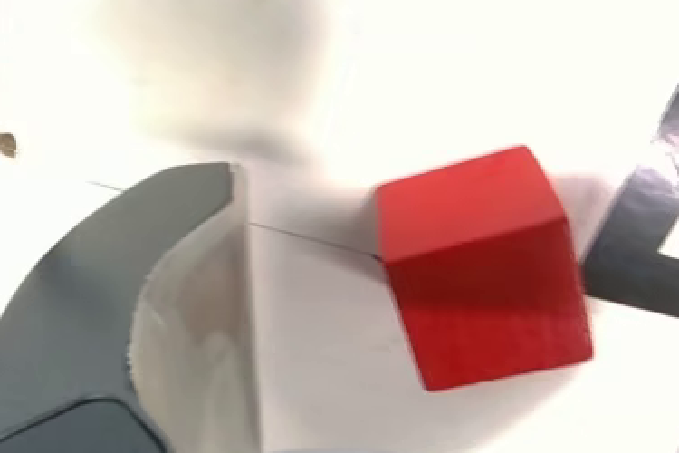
* **the red cube near x=484, y=265 physical width (cm):** 4
* **range to the red cube near x=484, y=265 (cm):** 15
